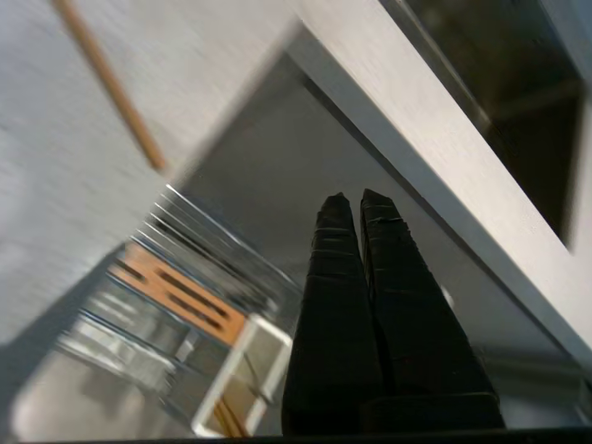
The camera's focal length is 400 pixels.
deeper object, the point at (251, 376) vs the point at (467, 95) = point at (467, 95)
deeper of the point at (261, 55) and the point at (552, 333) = point at (552, 333)
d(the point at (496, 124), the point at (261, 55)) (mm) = 766
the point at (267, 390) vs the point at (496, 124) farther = point at (496, 124)
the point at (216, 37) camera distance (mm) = 275
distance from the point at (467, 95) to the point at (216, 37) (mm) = 757
